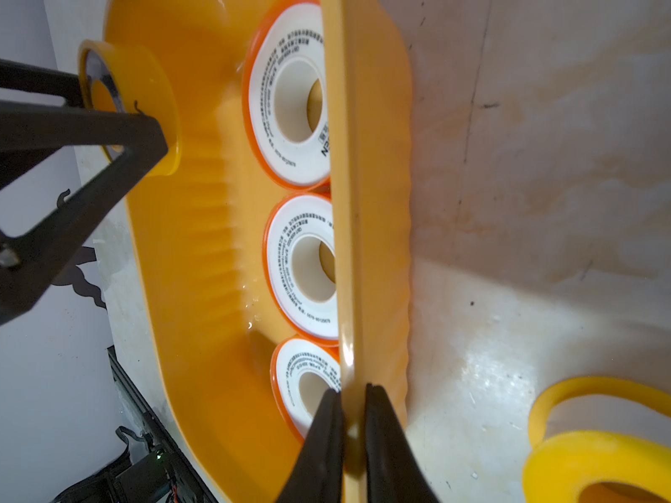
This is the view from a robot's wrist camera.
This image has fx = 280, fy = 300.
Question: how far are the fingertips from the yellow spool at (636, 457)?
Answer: 78 millimeters

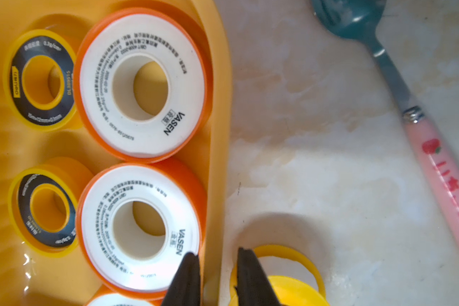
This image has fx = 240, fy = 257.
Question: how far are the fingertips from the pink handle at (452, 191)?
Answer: 118 millimeters

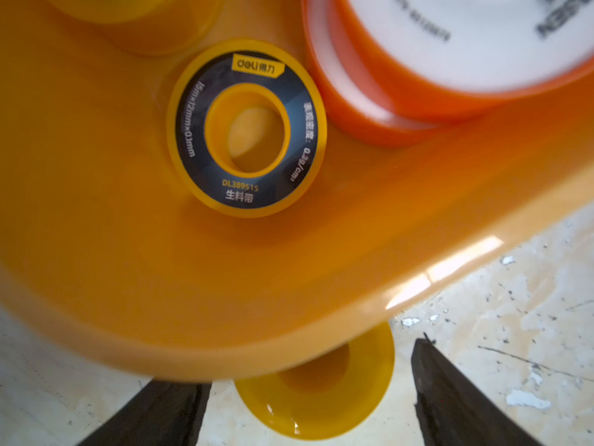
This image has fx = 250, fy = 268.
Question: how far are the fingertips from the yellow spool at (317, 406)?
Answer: 15 millimeters

